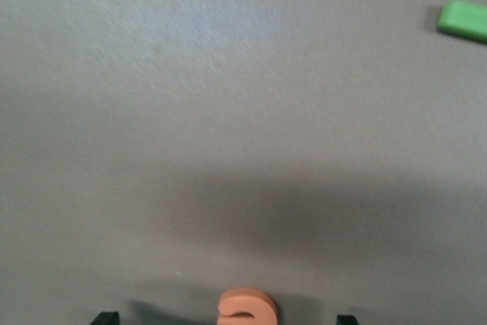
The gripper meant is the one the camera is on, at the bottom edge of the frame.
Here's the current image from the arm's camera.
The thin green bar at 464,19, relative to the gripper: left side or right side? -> Horizontally, the thin green bar at 464,19 is offset from the gripper to the right.
